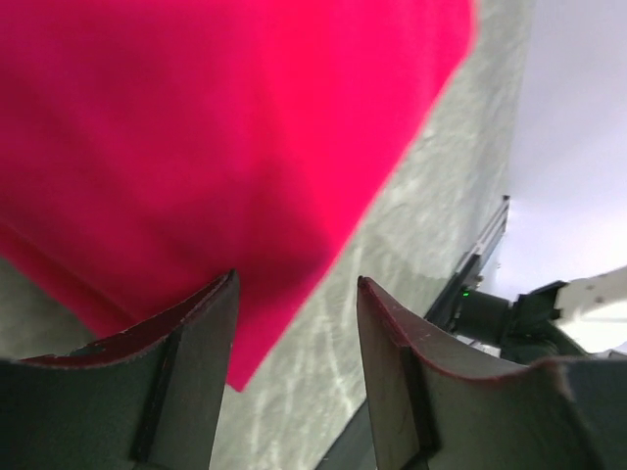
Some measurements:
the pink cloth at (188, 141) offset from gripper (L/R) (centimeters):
left 3
